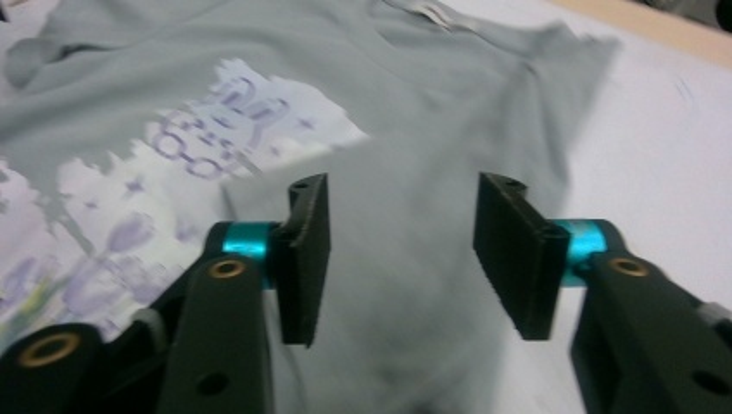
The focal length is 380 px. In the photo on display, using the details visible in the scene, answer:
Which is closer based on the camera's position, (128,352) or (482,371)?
(128,352)

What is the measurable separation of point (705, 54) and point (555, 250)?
286 mm

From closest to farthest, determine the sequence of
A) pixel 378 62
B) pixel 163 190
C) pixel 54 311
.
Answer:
pixel 54 311 → pixel 163 190 → pixel 378 62

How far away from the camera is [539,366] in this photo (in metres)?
0.15

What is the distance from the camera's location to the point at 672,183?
19.4 cm

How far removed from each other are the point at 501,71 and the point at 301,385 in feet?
0.71

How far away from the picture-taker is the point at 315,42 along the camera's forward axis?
9.98 inches

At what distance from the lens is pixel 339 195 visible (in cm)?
19.0

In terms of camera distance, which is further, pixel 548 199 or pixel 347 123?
pixel 347 123

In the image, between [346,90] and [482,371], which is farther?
[346,90]

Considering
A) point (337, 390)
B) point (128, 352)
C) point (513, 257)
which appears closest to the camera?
point (128, 352)

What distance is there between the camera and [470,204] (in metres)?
0.18

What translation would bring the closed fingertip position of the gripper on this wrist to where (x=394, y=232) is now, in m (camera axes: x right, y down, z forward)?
(0.005, 0.005, 0.064)

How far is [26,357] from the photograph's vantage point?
0.06 metres

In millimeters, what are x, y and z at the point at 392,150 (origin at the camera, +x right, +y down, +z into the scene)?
(15, -30, 205)

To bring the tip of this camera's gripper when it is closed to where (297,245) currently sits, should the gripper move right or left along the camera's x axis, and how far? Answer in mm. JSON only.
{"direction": "left", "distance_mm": 23}

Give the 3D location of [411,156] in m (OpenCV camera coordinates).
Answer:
(0.025, -0.027, 0.203)

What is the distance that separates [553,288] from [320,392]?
0.10 meters

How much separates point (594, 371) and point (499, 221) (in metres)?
0.04

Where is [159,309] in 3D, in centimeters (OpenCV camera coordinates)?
(-3.9, 1.9, 7.0)

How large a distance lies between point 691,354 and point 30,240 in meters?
0.25

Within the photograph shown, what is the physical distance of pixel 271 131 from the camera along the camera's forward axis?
21.7 centimetres

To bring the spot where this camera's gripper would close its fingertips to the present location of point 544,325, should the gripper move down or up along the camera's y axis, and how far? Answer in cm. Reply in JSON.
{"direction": "down", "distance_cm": 1.9}

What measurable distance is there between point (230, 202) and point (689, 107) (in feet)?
0.89

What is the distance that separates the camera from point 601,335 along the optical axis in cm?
6.6

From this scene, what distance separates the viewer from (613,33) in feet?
0.87

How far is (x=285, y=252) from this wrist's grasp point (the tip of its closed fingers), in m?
0.04
